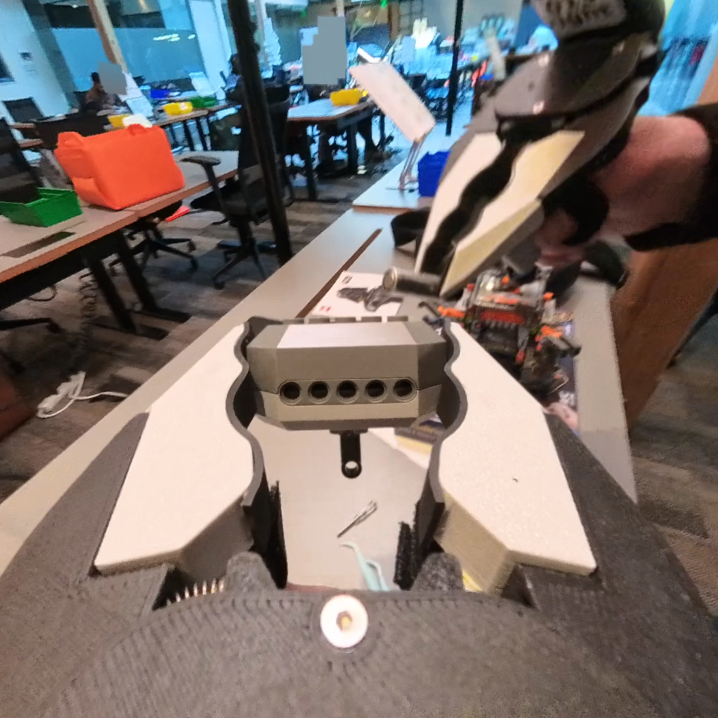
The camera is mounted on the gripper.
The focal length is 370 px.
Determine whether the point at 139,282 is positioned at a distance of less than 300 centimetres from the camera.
yes
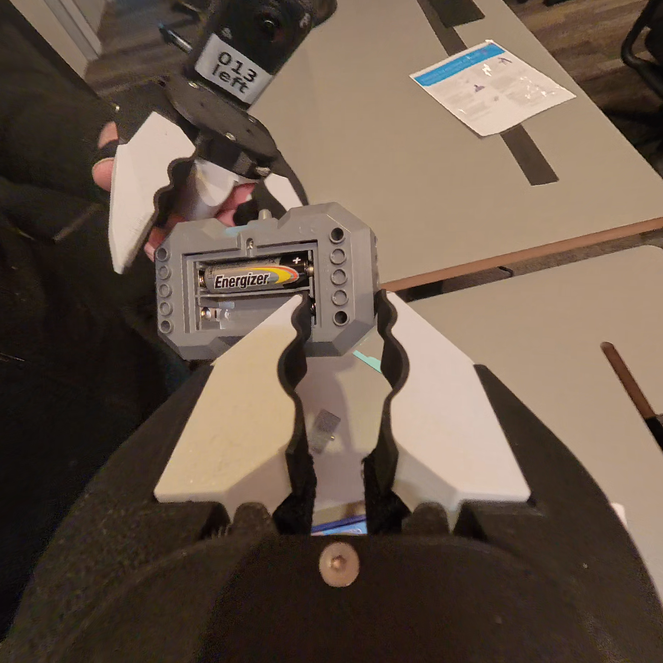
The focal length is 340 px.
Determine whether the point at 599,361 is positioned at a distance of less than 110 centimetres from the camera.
yes
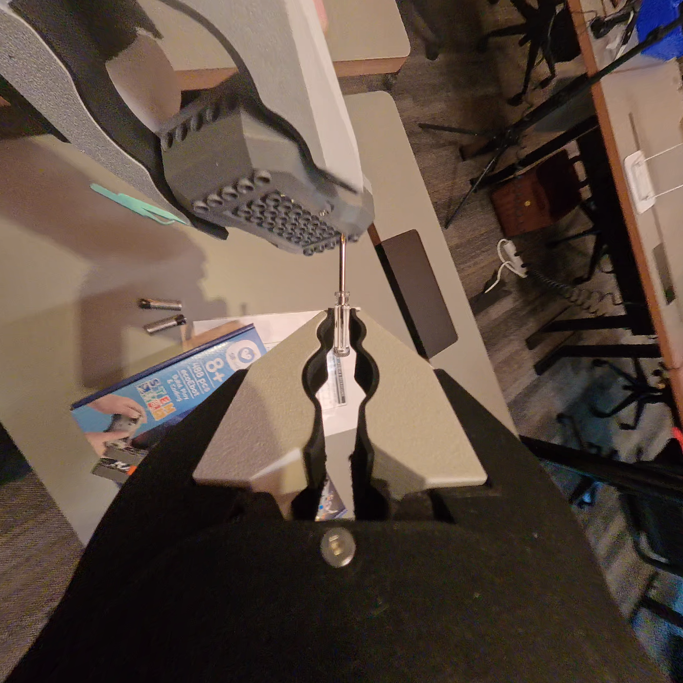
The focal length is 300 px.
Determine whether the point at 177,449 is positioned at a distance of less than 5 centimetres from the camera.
no
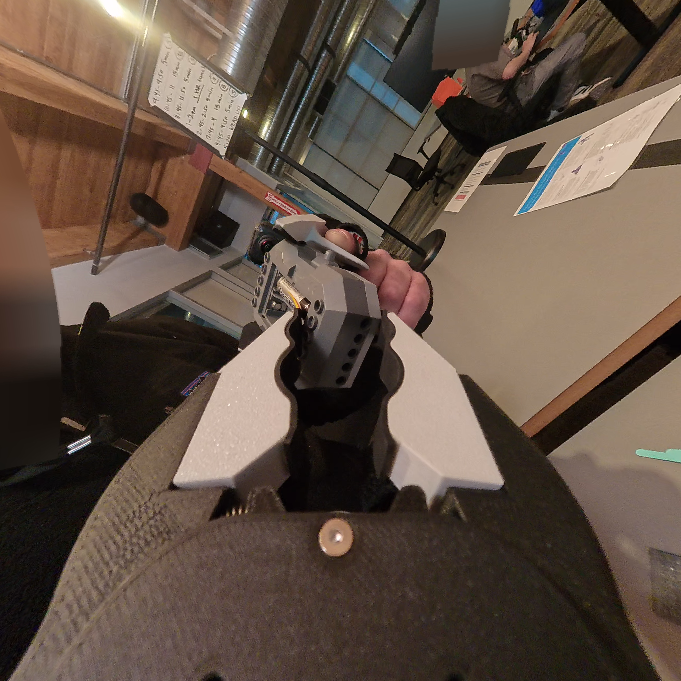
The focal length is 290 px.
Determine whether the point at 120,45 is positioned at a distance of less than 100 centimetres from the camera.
no
